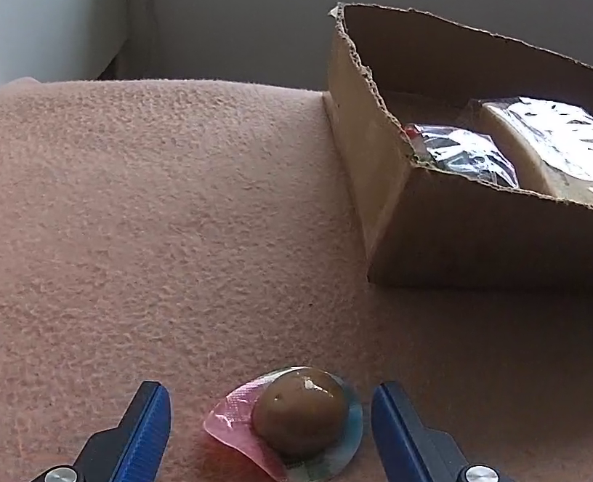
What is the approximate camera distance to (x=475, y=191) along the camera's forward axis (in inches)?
5.25

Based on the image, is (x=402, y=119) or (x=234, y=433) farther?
(x=402, y=119)

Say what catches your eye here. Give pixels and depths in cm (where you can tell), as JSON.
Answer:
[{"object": "round table", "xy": [61, 228], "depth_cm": 17.6}, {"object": "clear pink-edged pack", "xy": [301, 419]}]

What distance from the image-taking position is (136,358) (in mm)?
140

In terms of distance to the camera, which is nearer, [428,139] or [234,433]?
[234,433]

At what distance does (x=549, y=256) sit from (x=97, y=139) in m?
0.228

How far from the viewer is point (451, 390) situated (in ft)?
0.488

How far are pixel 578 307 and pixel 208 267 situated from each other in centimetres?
17.5

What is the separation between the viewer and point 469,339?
16.6 centimetres

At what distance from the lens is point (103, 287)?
15.8 centimetres

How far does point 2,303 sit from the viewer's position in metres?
0.145

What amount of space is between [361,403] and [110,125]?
19.8 centimetres

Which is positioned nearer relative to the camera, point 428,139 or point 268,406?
point 268,406

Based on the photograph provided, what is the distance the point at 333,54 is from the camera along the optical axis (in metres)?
0.218

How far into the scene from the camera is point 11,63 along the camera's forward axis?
0.313 metres

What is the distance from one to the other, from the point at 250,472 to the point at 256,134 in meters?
0.177

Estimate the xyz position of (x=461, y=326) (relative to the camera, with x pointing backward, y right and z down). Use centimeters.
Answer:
(-16.9, 6.7, 3.3)

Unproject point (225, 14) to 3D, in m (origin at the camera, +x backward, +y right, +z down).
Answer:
(-0.635, -0.106, -0.358)
